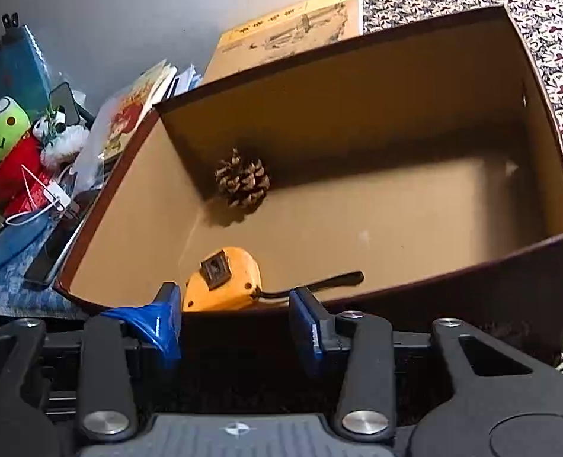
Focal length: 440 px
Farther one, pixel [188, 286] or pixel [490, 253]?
pixel [188, 286]
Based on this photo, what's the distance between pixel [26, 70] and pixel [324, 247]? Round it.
74 centimeters
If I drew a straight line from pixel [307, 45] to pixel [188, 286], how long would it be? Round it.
36 centimeters
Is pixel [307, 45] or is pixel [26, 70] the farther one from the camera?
pixel [26, 70]
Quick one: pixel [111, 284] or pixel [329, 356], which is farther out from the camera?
pixel [111, 284]
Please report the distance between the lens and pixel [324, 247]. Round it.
34 centimeters
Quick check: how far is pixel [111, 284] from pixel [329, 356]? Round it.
27 centimeters
